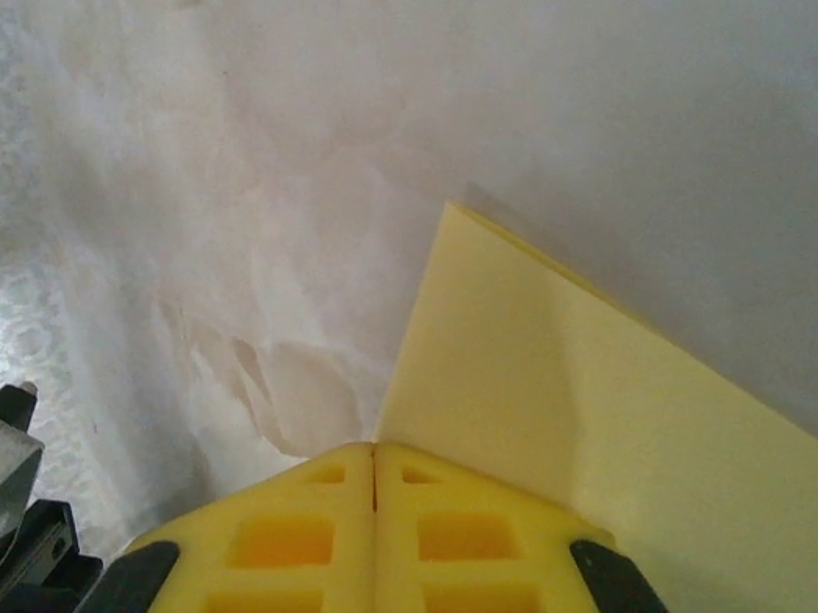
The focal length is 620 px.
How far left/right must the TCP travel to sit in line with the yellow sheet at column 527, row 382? It's 2cm right.
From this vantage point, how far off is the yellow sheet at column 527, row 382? 7cm, roughly.
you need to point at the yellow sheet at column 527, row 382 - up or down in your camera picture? Up from the camera's view.
